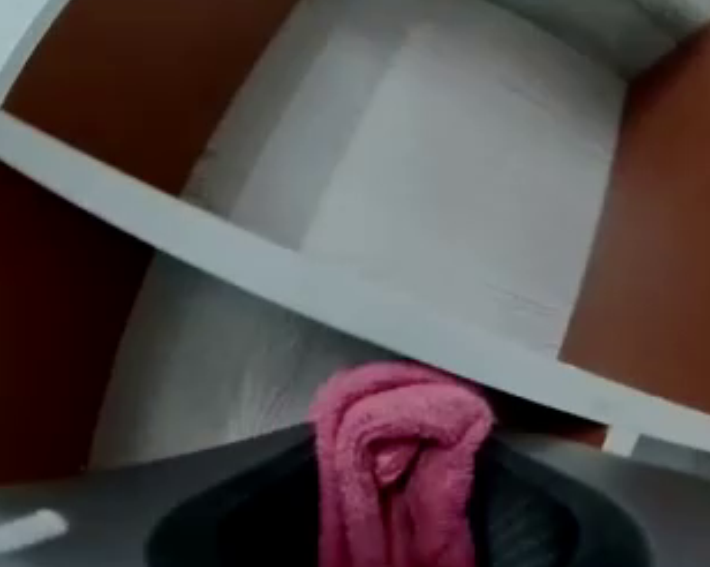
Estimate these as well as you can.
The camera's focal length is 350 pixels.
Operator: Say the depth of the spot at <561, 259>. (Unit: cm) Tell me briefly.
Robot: I'd estimate 21.1 centimeters.
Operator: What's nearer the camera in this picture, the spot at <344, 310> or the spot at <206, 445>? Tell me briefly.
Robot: The spot at <344, 310>, it seems.
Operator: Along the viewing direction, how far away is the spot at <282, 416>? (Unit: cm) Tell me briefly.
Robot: Approximately 20.9 centimeters.
